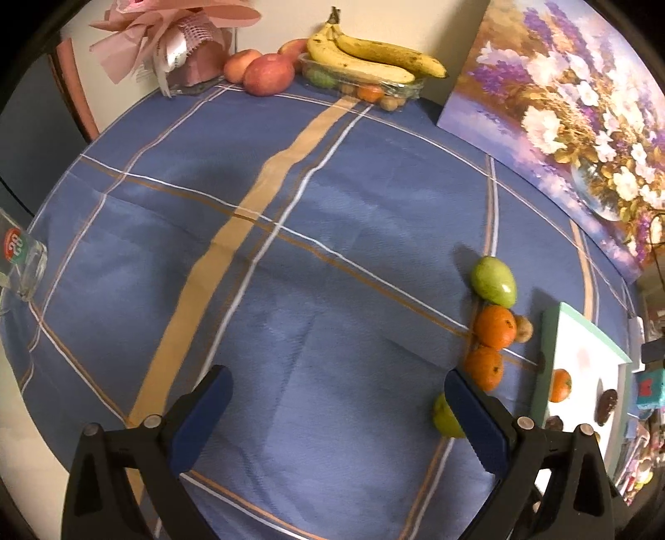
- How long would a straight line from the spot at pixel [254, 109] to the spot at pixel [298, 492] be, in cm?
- 41.8 cm.
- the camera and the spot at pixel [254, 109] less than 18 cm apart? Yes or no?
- No.
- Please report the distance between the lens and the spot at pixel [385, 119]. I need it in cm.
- 28.8 cm.
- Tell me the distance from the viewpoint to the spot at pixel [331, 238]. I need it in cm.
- 21.0 cm.
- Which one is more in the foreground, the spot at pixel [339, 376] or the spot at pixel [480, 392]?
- The spot at pixel [480, 392].
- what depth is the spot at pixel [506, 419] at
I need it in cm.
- 6.5 cm.
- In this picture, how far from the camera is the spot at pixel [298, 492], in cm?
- 13.9 cm.
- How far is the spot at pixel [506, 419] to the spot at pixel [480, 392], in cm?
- 1.8 cm.
